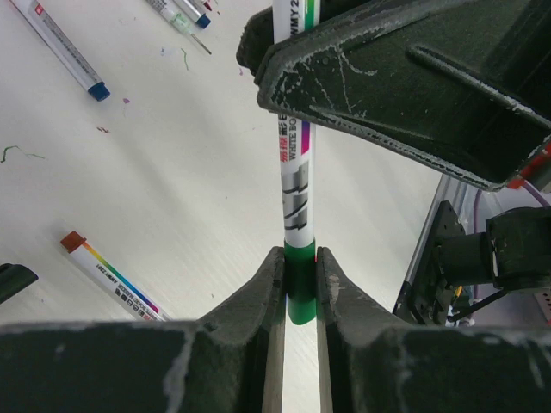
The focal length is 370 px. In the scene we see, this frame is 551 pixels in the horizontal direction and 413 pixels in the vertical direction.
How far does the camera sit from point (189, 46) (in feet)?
0.933

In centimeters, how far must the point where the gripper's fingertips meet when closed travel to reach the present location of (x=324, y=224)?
19.4

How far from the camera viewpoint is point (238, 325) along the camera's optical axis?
74mm

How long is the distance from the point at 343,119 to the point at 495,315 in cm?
61.1

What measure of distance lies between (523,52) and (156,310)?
8.15 inches

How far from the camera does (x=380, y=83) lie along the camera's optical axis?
0.290ft

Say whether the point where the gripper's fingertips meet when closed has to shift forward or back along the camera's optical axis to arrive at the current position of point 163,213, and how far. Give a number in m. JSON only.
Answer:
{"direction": "forward", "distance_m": 0.091}

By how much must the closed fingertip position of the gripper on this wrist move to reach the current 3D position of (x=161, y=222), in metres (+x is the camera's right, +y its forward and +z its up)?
(-0.081, 0.089, 0.009)

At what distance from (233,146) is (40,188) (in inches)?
5.19

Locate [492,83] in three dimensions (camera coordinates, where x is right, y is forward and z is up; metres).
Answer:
(0.058, 0.094, 0.033)

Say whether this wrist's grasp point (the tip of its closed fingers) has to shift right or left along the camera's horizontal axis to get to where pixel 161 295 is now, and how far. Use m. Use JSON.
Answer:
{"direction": "left", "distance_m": 0.078}

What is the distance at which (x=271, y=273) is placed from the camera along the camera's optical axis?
0.362 ft

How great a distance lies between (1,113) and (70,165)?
38mm

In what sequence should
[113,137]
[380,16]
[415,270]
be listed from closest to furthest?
1. [380,16]
2. [113,137]
3. [415,270]

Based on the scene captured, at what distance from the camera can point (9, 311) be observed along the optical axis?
0.179 m

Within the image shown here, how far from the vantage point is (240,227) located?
10.90 inches

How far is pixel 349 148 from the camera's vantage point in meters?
0.394

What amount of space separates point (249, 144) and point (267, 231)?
7.1cm

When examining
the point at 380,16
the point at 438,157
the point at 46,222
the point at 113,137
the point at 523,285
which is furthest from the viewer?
the point at 523,285

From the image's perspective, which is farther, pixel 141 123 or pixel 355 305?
pixel 141 123

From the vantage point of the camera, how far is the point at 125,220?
223 mm

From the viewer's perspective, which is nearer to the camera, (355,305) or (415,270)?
(355,305)

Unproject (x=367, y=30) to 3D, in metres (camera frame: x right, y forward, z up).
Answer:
(0.020, 0.079, 0.038)

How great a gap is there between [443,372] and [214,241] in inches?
9.30

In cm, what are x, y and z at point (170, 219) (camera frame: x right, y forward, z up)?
(-6.6, 24.3, -0.8)

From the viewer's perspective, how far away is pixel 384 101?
0.303ft

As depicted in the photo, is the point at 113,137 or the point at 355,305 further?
the point at 113,137
